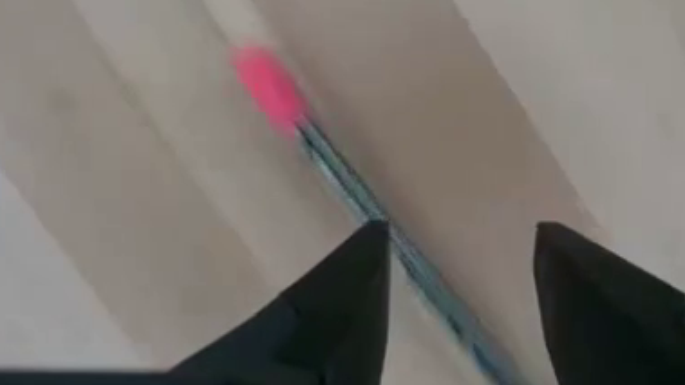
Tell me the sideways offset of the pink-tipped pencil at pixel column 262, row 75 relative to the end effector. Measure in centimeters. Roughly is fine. Left by 5 centimeters
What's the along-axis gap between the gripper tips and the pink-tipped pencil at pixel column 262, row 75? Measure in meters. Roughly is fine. 0.07 meters
